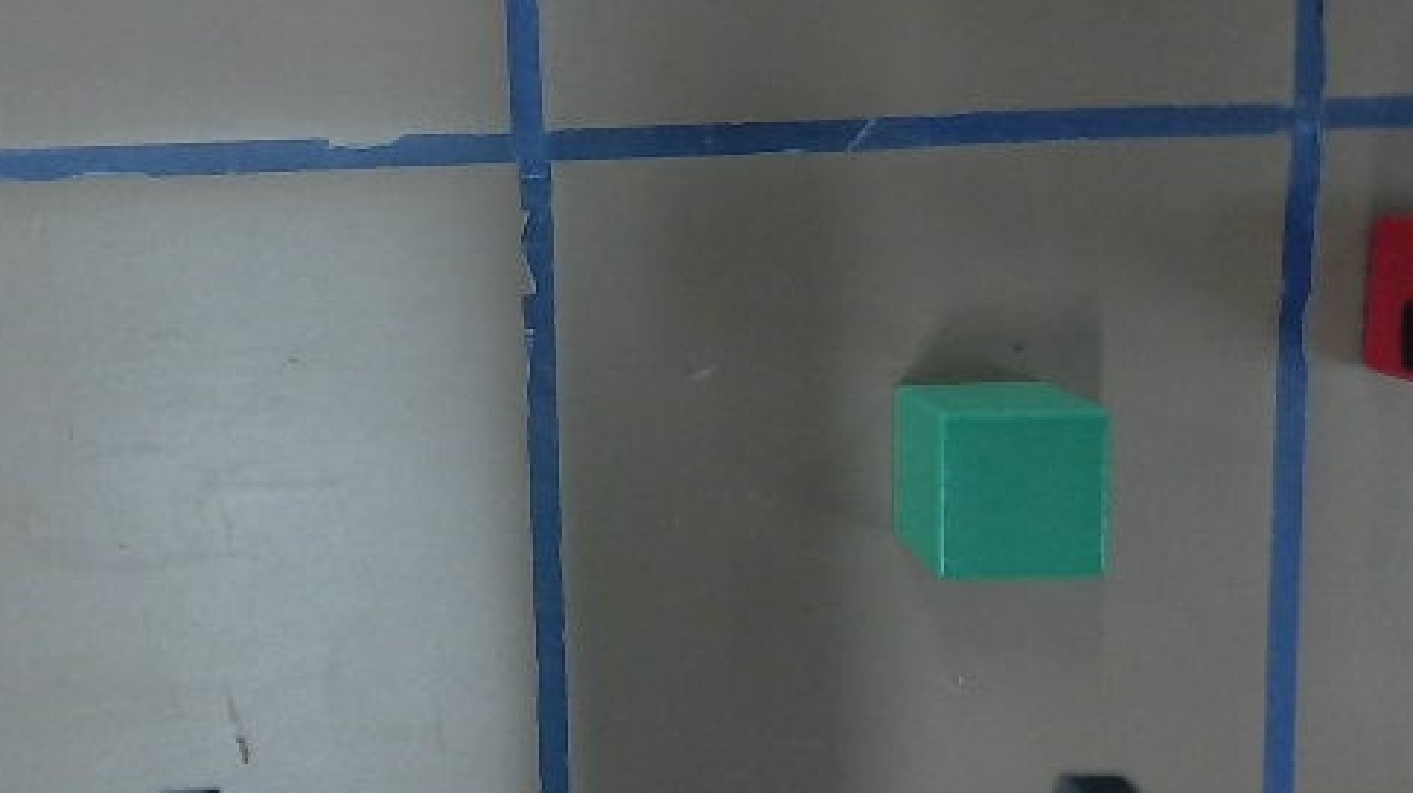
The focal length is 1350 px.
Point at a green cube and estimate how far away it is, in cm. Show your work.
Pixel: (1003, 462)
Endpoints: (895, 481), (1108, 481)
Size in pixels = 1108 - 895 = 213 px
Actual size ≈ 6.3 cm
Depth = focal length × actual size / size in pixels = 1350 × 6.3 / 213 = 39.9 cm
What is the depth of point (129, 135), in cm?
42.2
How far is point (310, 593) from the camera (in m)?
0.44
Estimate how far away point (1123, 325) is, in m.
0.43
